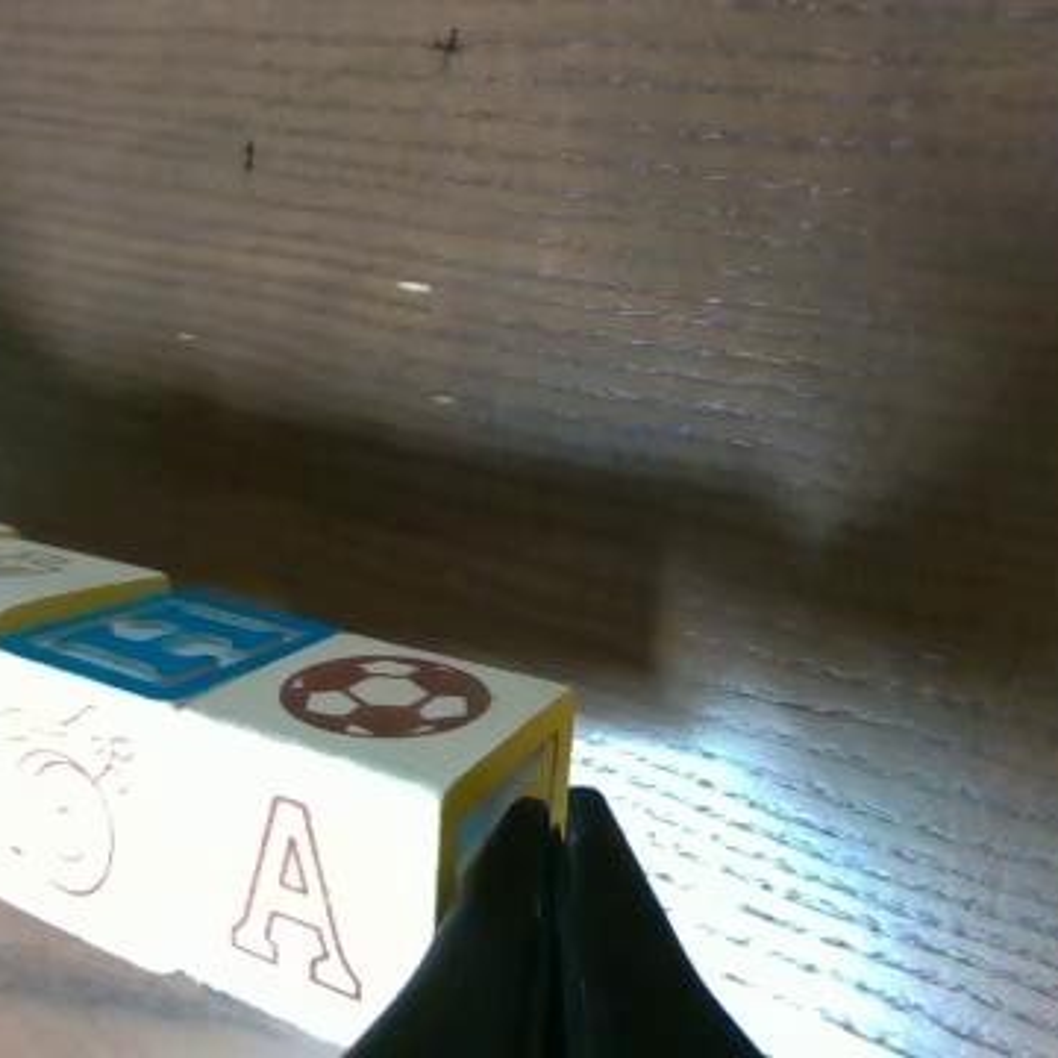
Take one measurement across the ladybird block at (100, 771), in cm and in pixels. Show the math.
Physical span ≈ 4.0 cm
Edges: (35, 913), (183, 593)
Apparent span = √((183 - 35)² + (913 - 593)²) = 353 px
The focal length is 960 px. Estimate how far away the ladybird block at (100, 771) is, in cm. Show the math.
Depth = focal length · physical span / apparent span = 960 · 4.0 / 353 = 10.9 cm
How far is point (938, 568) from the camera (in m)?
0.12
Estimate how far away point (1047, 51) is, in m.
0.11
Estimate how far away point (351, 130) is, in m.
0.15
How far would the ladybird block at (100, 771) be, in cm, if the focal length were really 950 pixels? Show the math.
Depth = focal length · physical span / apparent span = 950 · 4.0 / 353 = 10.8 cm
